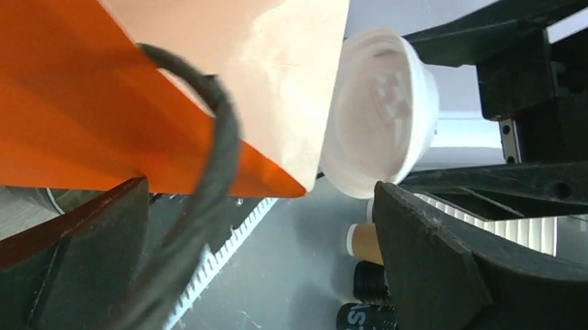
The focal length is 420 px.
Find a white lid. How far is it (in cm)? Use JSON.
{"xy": [383, 116], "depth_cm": 21.8}
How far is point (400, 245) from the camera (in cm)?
11.8
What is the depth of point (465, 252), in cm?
8.1
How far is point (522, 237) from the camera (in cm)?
72.0
